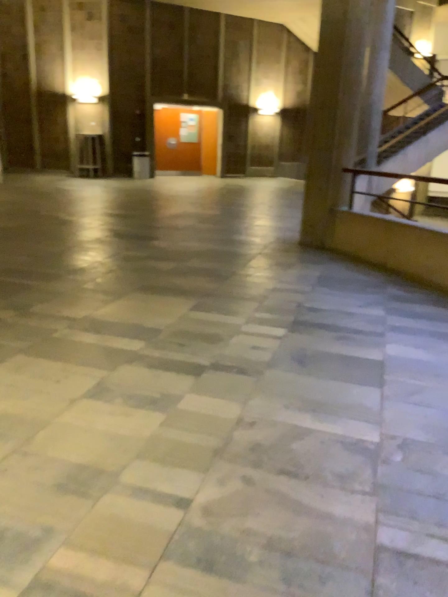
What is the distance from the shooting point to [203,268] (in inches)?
185

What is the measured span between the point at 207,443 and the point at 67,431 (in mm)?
591

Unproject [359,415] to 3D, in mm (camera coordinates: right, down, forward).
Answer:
(623, 563, 2291)

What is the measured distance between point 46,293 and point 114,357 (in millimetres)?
1331

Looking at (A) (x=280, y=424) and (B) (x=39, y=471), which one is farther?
(A) (x=280, y=424)

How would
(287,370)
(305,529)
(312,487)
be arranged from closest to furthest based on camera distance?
(305,529) < (312,487) < (287,370)

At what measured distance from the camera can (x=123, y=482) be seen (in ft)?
5.89

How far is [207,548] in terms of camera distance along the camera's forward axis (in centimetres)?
151

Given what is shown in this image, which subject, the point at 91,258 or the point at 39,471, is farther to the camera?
the point at 91,258

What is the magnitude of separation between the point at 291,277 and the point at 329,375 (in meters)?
1.94

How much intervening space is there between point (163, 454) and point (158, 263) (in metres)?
2.99

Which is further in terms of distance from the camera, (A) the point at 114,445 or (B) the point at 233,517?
(A) the point at 114,445

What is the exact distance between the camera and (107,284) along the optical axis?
4109 millimetres

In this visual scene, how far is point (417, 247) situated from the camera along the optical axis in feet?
14.6

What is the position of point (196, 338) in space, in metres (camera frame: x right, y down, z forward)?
(-0.17, 0.29, 3.11)

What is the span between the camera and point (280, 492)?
1.77 meters

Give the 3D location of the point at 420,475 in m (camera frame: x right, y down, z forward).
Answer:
(0.74, 0.69, 1.88)

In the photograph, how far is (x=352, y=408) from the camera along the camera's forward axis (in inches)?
92.5

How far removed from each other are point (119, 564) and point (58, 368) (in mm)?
1391

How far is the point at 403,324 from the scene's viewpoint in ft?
11.3

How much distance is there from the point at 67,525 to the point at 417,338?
2411 millimetres

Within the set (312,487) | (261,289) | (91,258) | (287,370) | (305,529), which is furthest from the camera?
(91,258)

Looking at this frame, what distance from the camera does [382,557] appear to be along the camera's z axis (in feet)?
4.94
